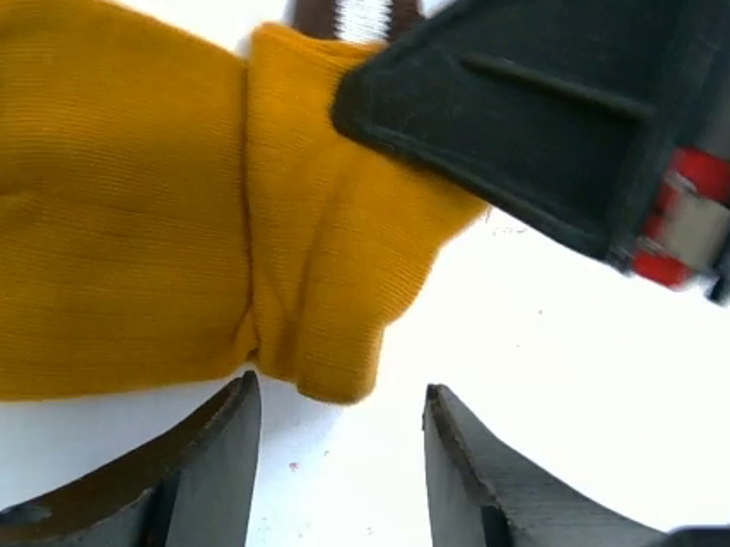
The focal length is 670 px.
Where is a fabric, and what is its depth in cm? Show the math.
Location: (81, 200)
Endpoints: (149, 387), (153, 19)
Span in the image = √((153 - 149)² + (387 - 19)²) = 368 px
Real span ≈ 7.9 cm
Distance = focal length × real span / span in the image = 670 × 7.9 / 368 = 14.4 cm
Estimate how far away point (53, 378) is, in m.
0.139
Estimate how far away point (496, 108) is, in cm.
13.2
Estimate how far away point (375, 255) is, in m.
0.149
